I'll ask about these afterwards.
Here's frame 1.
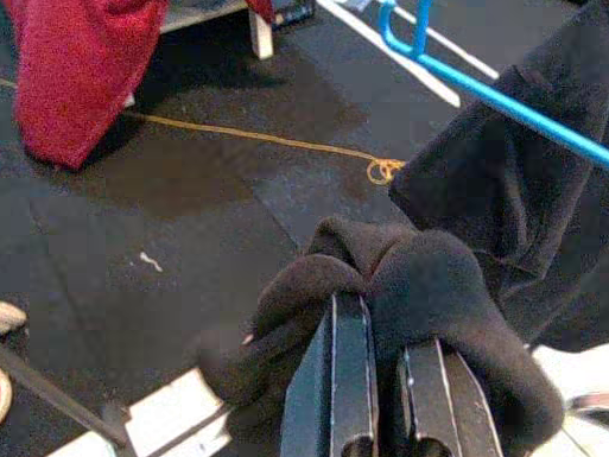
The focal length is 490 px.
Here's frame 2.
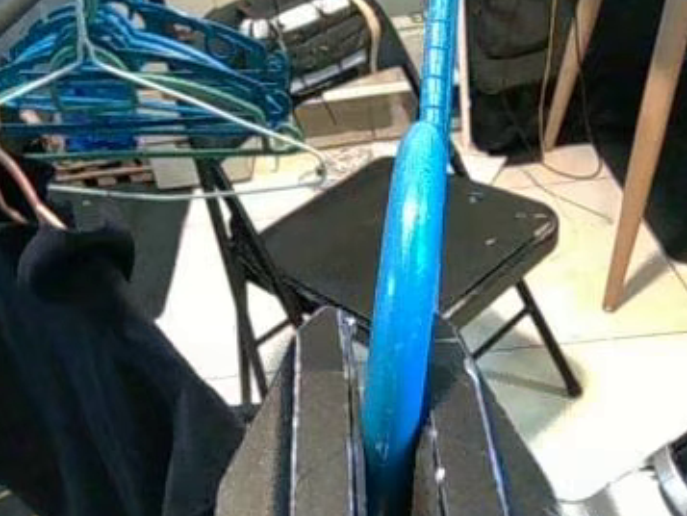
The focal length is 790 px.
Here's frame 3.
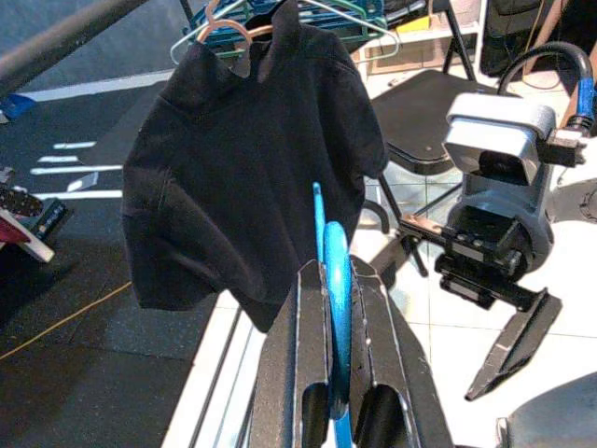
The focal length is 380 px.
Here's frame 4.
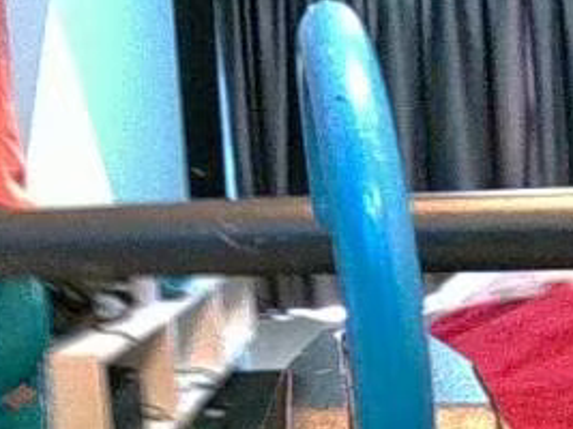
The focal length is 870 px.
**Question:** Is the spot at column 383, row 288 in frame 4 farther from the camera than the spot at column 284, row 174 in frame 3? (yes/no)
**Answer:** No.

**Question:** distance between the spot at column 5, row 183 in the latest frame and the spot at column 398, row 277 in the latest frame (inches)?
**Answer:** 37.3 inches.

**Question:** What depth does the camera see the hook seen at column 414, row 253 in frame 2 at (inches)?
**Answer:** 3.4 inches.

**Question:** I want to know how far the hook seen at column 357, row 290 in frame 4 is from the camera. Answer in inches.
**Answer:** 2.6 inches.

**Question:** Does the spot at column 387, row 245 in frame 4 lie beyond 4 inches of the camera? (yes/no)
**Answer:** No.

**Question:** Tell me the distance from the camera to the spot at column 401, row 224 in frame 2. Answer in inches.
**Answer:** 3.6 inches.

